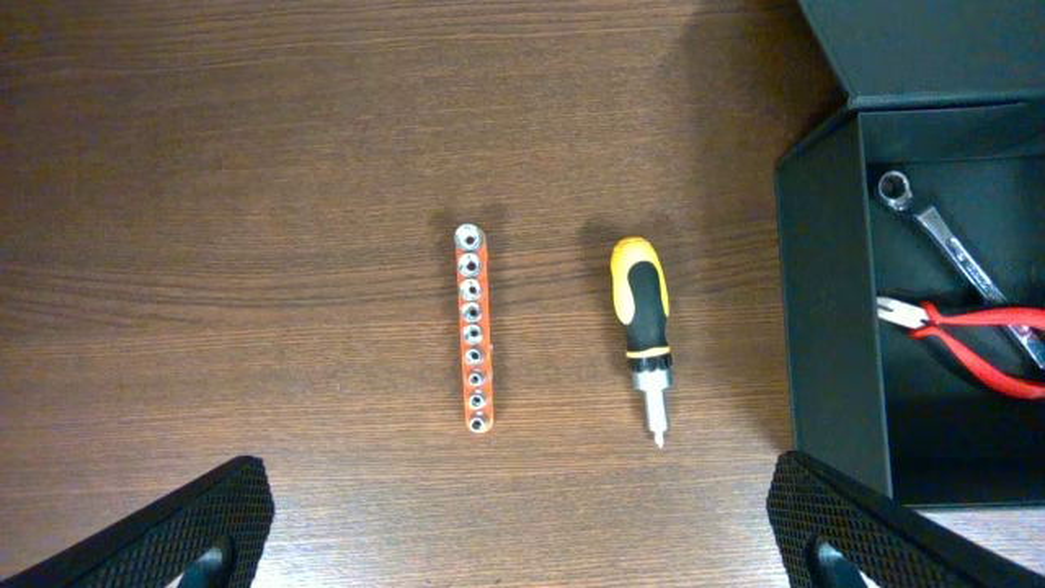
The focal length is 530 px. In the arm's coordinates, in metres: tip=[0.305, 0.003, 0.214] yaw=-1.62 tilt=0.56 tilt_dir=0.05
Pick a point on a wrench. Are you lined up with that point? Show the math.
Wrench: at (893, 185)
Going straight down, the gripper lands at: (545, 392)
Offset right in the image ≈ 0.206 m
Offset up in the image ≈ 0.122 m
Image right, in the arm's axes = (cos(yaw), sin(yaw)) = (cos(-1.62), sin(-1.62)) = (-0.049, -0.999)
Image up, in the arm's axes = (-sin(yaw), cos(yaw)) = (0.999, -0.049)
Move = offset right * image right + offset up * image up = 0.206 * (-0.049, -0.999) + 0.122 * (0.999, -0.049) = (0.112, -0.212) m
New position = tip + move = (0.305, 0.003) + (0.112, -0.212) = (0.417, -0.209) m
Length of the move = sqrt(0.112^2 + (-0.212)^2) = 0.240 m
Lined up (within 0.02 m)? 0.240 >= 0.02, so no
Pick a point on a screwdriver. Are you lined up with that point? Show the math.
Screwdriver: at (640, 286)
Going straight down, the gripper lands at: (545, 392)
Offset right in the image ≈ 0.052 m
Offset up in the image ≈ 0.059 m
Image right, in the arm's axes = (cos(yaw), sin(yaw)) = (cos(-1.62), sin(-1.62)) = (-0.049, -0.999)
Image up, in the arm's axes = (-sin(yaw), cos(yaw)) = (0.999, -0.049)
Move = offset right * image right + offset up * image up = 0.052 * (-0.049, -0.999) + 0.059 * (0.999, -0.049) = (0.056, -0.055) m
New position = tip + move = (0.305, 0.003) + (0.056, -0.055) = (0.361, -0.052) m
Length of the move = sqrt(0.056^2 + (-0.055)^2) = 0.078 m
Lined up (within 0.02 m)? 0.078 >= 0.02, so no
